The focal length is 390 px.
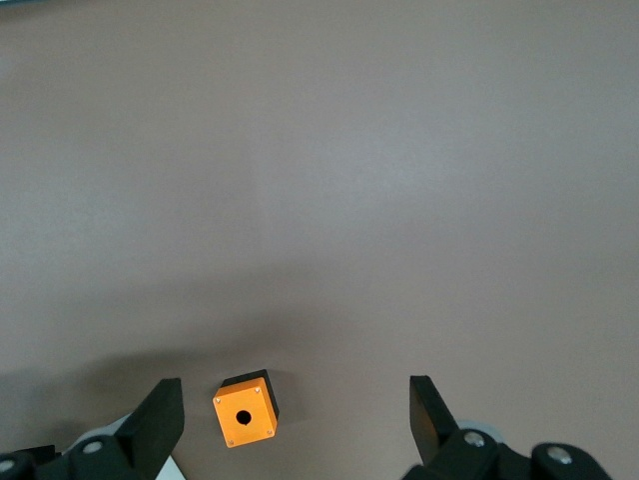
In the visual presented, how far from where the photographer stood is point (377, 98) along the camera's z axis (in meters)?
0.570

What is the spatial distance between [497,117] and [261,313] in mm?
464

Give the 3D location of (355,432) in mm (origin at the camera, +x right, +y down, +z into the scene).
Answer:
(55, 307, 618)

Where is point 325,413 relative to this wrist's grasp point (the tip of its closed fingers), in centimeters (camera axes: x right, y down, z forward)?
(1.8, 21.5, 45.2)

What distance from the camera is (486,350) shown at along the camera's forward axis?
60.3 cm

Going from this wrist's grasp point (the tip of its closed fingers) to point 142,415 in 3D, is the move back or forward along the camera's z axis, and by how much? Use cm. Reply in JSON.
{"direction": "back", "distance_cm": 4.4}

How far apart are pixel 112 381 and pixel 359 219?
1.543 ft

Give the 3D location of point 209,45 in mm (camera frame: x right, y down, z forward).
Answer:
(-166, -288, 565)

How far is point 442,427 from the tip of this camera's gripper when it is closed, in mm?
68

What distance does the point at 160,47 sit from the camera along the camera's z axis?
565 millimetres

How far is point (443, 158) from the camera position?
0.578 m

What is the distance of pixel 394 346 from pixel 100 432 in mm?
527

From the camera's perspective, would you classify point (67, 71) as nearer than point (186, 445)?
Yes

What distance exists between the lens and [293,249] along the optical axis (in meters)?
0.592

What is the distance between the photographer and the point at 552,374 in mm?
606

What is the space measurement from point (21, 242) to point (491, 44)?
2.533 feet

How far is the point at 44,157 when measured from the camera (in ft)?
1.907

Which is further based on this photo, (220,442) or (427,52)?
(220,442)

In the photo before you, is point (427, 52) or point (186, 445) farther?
point (186, 445)

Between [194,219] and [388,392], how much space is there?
0.407 metres

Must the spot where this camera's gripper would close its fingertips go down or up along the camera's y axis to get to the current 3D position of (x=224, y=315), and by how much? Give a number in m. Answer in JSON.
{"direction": "down", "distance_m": 0.055}

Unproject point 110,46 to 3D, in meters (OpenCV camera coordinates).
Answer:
(-0.313, -0.288, 0.566)

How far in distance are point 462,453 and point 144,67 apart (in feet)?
2.095

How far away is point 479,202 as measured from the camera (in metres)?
0.583

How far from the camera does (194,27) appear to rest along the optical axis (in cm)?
56.2
